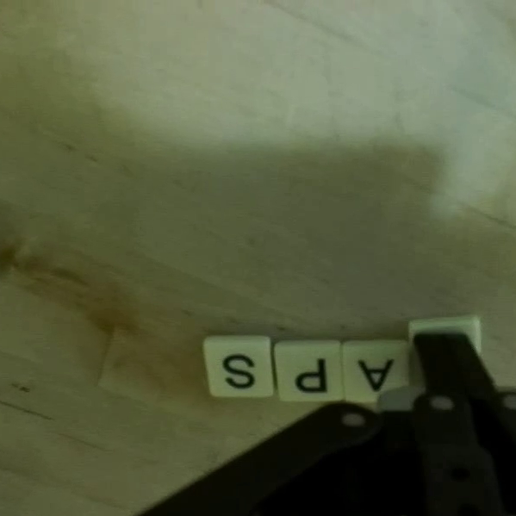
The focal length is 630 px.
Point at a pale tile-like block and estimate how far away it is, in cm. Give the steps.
Location: (236, 354)
Endpoints: (206, 366), (272, 366)
Size in the image = 272 - 206 = 66 px
True size ≈ 1.9 cm
Depth = focal length · true size / size in the image = 630 · 1.9 / 66 = 18.1 cm
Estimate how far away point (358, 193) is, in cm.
15.5
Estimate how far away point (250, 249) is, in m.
0.164
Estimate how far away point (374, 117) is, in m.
0.146
